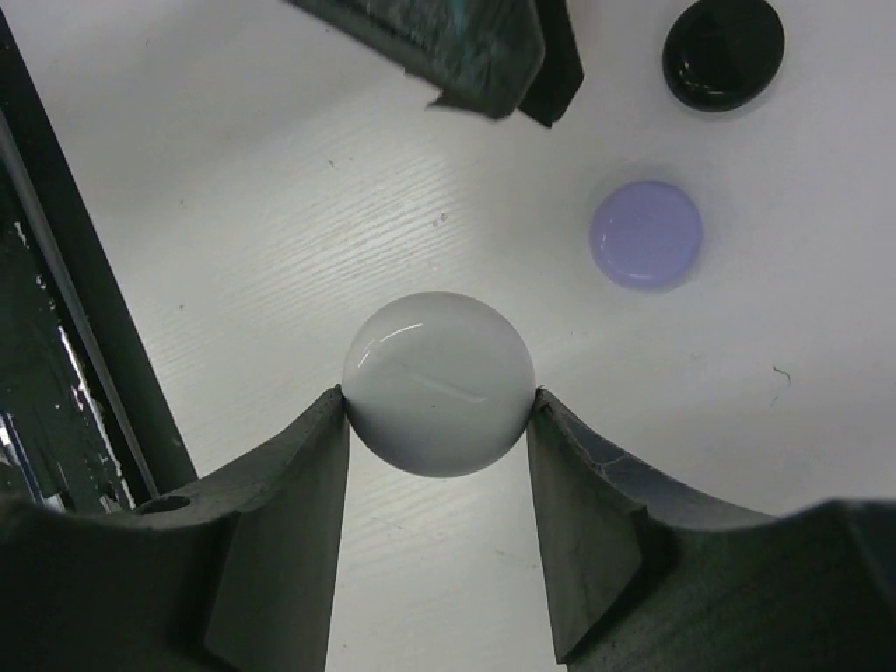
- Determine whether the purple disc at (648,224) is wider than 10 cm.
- no
